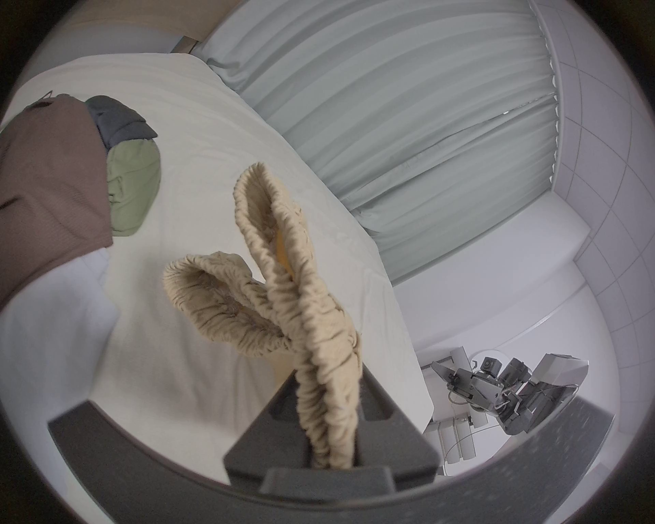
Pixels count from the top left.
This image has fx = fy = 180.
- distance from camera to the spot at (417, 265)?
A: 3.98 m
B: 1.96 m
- B
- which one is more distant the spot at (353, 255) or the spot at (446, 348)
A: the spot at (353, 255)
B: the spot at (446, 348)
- B
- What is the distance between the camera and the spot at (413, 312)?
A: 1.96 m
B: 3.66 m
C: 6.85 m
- A
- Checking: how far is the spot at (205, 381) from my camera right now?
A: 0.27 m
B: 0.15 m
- B
